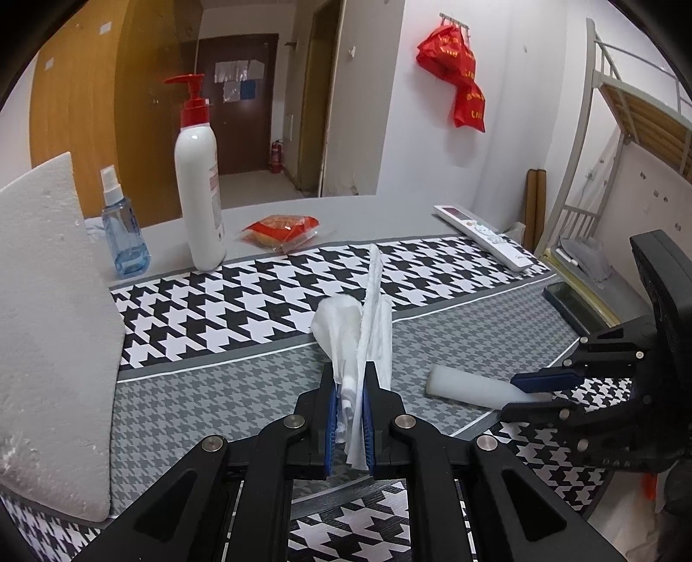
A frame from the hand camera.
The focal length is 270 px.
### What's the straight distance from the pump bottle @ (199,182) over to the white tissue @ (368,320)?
Roughly 18.7 centimeters in a straight line.

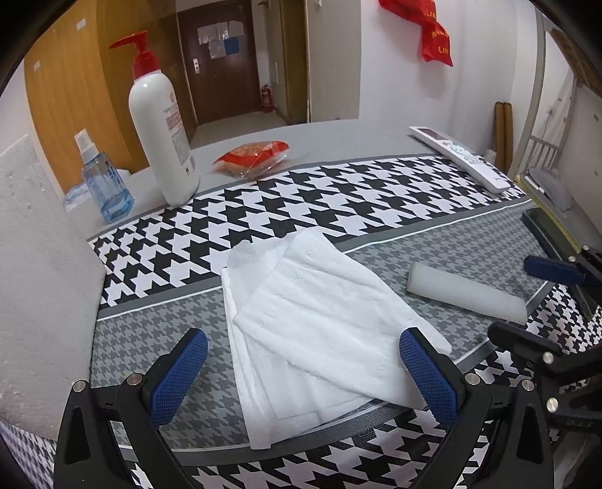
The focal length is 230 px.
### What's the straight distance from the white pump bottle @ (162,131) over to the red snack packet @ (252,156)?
Roughly 10.0 centimeters in a straight line.

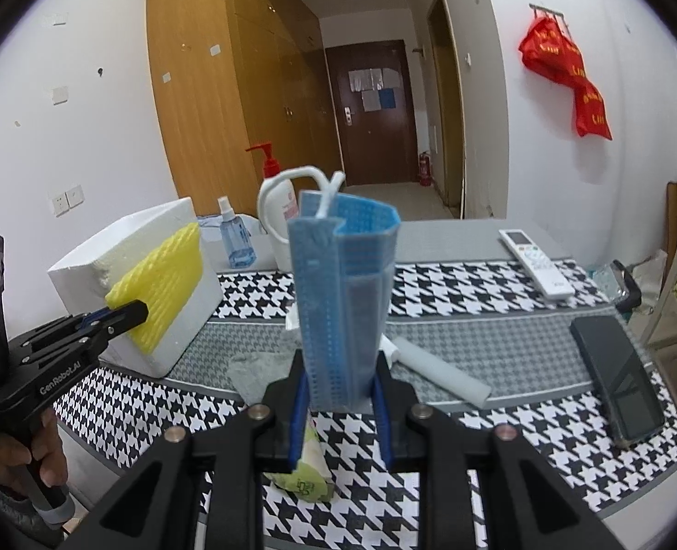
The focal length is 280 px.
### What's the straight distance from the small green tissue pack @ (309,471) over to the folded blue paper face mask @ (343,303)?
Roughly 13.6 centimeters in a straight line.

